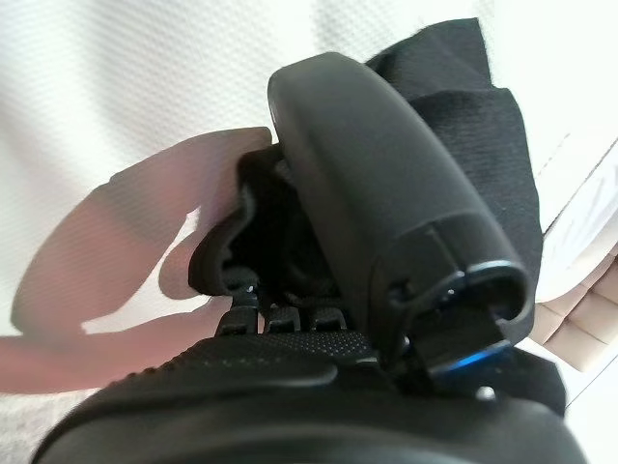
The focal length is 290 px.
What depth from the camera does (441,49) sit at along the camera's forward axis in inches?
5.23
